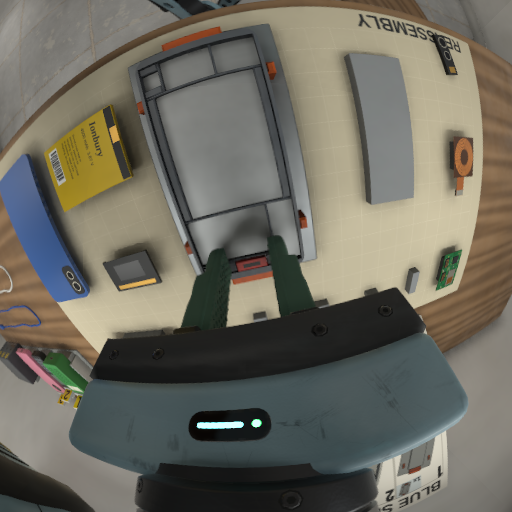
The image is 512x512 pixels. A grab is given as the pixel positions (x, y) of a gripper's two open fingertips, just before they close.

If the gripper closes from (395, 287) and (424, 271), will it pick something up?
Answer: Yes

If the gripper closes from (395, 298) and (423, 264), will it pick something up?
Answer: No

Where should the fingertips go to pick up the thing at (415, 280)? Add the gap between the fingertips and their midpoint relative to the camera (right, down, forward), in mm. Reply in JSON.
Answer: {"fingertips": [[399, 282], [420, 275]], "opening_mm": 33, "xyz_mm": [175, 26, 206]}

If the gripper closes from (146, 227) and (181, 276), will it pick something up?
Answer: No

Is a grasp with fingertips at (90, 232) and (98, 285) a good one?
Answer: No

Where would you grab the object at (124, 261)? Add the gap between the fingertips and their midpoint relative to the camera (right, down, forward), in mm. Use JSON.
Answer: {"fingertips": [[120, 241], [147, 290]], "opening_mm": 56, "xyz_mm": [-113, 10, 183]}

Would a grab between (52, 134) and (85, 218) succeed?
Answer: Yes

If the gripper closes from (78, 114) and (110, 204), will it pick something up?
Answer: Yes

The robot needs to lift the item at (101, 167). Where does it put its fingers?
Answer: [[77, 117], [105, 204]]

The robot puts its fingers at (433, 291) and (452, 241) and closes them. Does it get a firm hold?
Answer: Yes

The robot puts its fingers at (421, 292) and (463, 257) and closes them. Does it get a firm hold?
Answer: Yes

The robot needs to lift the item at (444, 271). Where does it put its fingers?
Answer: [[423, 281], [463, 256]]

